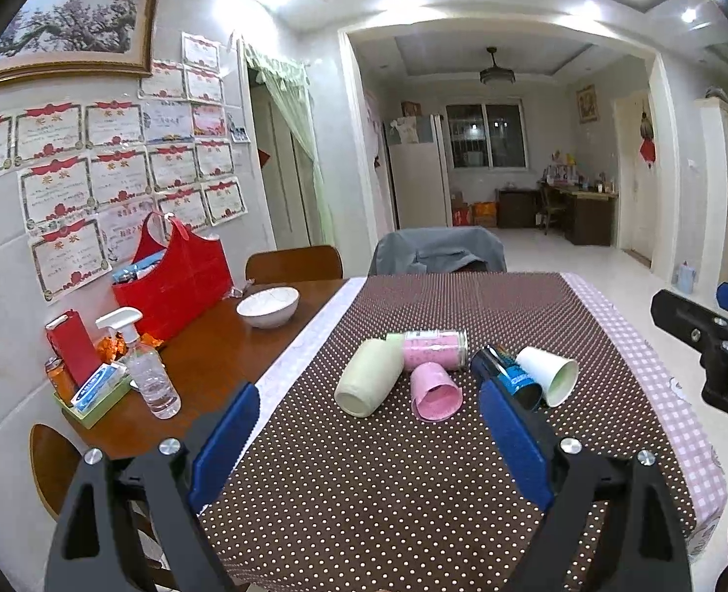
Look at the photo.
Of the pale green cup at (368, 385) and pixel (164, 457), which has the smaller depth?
Pixel (164, 457)
